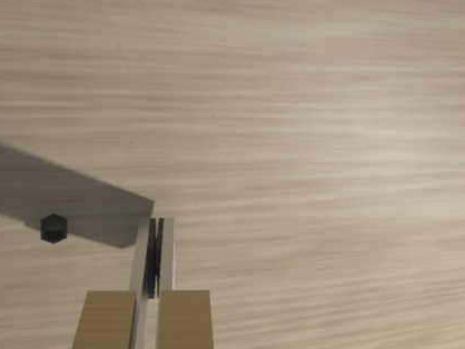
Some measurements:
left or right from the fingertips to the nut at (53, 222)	left
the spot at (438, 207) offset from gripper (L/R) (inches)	5 right
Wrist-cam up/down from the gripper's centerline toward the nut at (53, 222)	up
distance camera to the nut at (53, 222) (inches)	7
